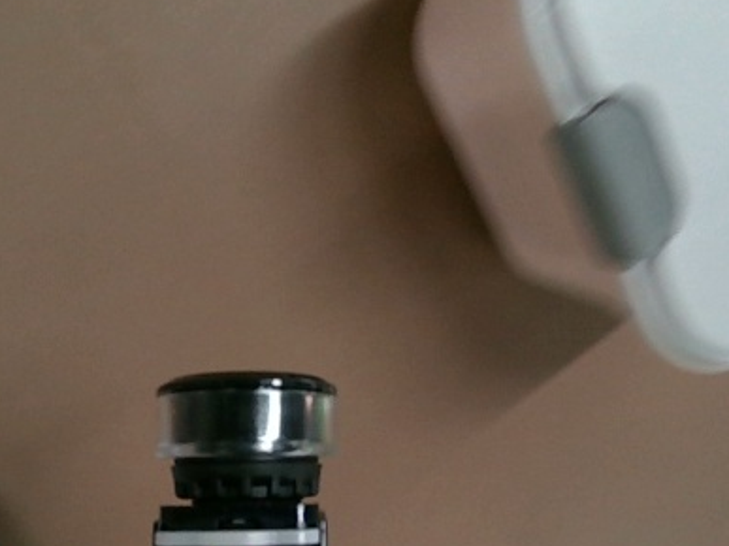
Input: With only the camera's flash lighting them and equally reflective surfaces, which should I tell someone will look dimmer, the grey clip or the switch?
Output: the grey clip
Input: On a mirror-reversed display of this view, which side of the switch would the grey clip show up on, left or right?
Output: left
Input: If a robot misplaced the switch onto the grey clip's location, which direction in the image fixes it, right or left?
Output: left
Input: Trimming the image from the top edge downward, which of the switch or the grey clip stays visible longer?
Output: the switch
